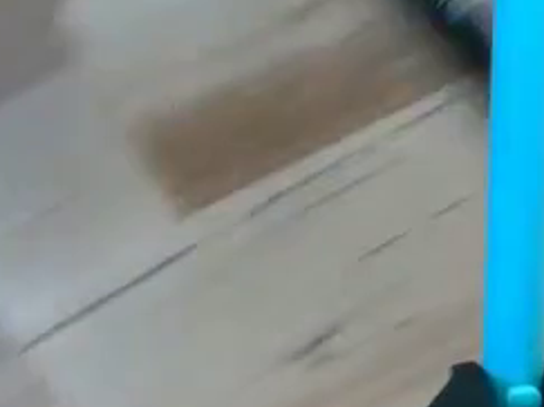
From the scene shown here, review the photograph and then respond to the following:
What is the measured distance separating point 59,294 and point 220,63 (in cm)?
5.5

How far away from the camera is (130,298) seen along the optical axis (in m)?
0.155

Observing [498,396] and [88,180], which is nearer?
[498,396]

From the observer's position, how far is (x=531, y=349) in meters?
0.088

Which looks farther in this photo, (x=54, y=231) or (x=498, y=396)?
(x=54, y=231)

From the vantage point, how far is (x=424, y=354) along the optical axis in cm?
16.1

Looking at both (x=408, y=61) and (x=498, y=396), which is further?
(x=408, y=61)

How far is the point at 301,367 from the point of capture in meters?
0.160

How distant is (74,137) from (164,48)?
0.023 m

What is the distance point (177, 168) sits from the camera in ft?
0.493

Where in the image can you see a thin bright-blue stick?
(520, 137)

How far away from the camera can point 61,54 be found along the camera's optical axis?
14.5 centimetres

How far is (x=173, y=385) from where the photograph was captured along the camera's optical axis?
15.9 cm

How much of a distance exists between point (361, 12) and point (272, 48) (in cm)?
1.9

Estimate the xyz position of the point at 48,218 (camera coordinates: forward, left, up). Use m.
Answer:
(0.151, 0.041, -0.003)

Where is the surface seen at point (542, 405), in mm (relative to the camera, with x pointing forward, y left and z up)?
(84, -33, -25)

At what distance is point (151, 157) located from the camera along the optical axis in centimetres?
14.9

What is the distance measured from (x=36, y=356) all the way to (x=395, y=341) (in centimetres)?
7.3
